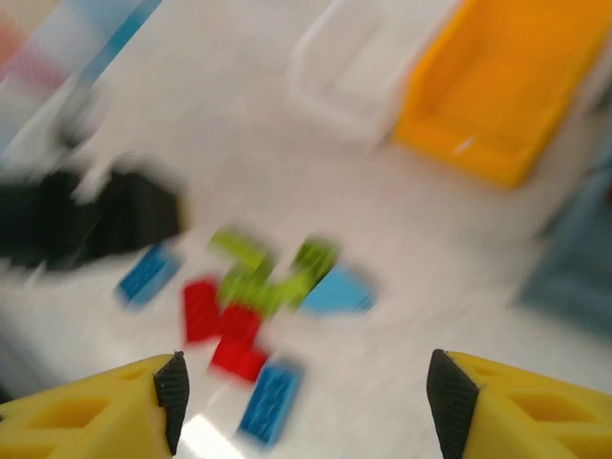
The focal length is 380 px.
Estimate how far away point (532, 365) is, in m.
0.29
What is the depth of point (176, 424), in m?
0.09
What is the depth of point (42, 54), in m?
0.58
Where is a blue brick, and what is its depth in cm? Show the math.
Pixel: (271, 402)
Endpoints: (252, 395), (289, 410)
Apparent size = sqrt((289 - 252)^2 + (410 - 395)^2) = 40 px
Real size: about 3.5 cm
Depth = focal length * real size / apparent size = 380 * 3.5 / 40 = 33.2 cm
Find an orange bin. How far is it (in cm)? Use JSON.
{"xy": [493, 83], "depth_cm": 39.0}
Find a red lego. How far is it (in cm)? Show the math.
Pixel: (201, 306)
Endpoints: (201, 279), (201, 341)
Apparent size = 341 - 279 = 62 px
Real size: about 6.1 cm
Depth = focal length * real size / apparent size = 380 * 6.1 / 62 = 37.4 cm
